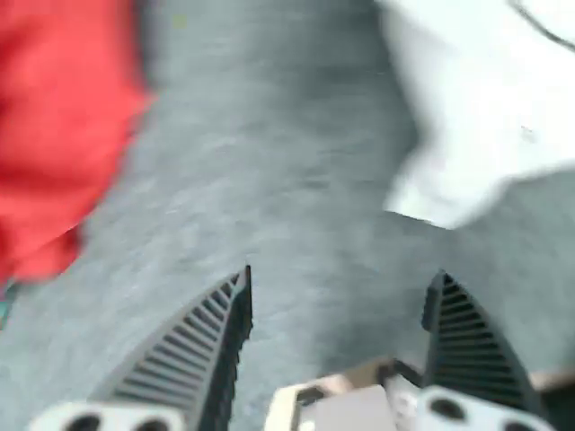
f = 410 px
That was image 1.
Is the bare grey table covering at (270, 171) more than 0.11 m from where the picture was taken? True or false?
True.
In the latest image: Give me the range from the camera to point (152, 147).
0.192 m.
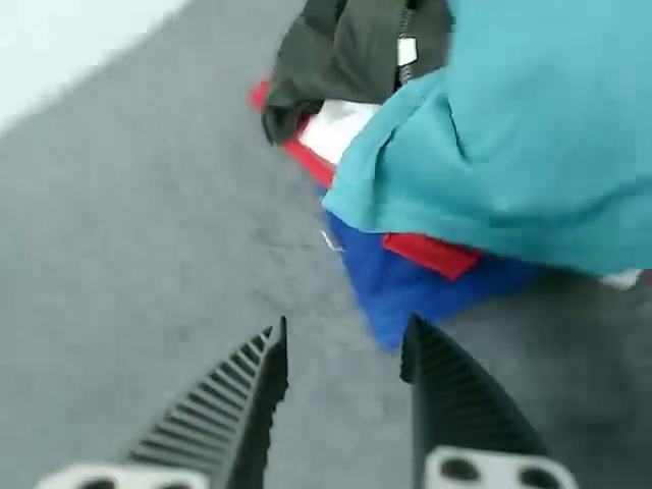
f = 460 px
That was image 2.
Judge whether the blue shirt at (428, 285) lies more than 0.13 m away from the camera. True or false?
True.
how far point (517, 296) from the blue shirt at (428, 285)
0.044 m.
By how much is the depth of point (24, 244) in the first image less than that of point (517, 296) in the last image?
0.047 m.
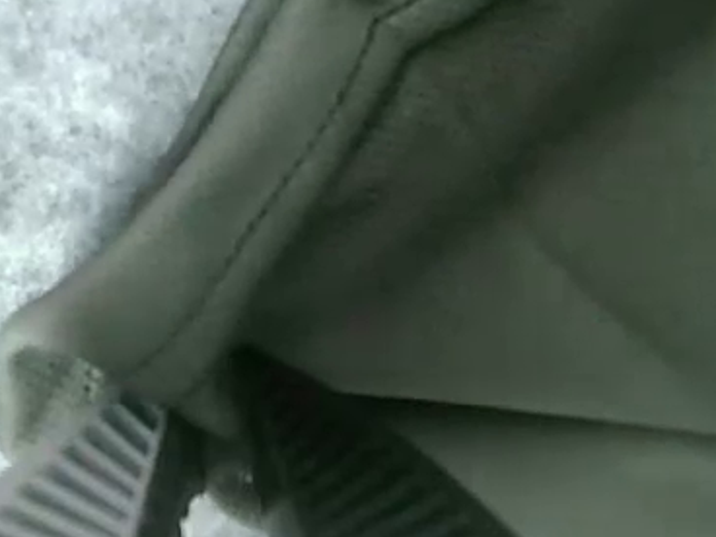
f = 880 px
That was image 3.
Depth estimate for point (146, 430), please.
0.105 m.
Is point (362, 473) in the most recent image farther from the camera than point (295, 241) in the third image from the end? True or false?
False.
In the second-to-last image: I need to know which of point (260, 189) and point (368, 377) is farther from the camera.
Point (260, 189).
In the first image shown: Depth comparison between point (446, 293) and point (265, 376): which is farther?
Point (265, 376).
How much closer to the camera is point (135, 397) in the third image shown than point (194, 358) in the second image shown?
0.162 m.
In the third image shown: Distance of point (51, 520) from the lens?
0.089 m.
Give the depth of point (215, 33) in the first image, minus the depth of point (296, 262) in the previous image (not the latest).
-0.088 m.
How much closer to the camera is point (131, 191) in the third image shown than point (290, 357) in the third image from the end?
0.127 m.
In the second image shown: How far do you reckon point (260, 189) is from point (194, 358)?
0.107 m.
